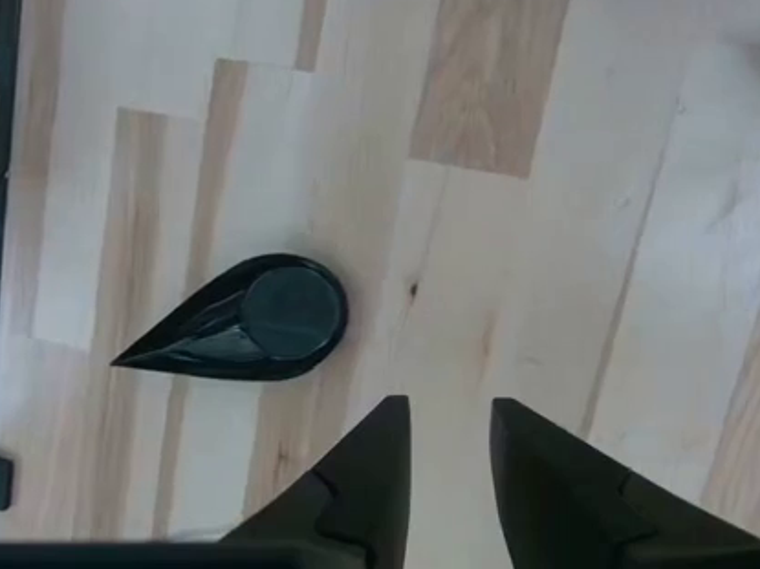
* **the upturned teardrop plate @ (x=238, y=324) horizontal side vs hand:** left
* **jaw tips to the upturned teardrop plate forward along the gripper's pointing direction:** 124 mm
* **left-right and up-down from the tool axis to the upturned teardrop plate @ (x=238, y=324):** 72 mm left, 28 mm down
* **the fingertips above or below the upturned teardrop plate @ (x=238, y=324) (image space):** below
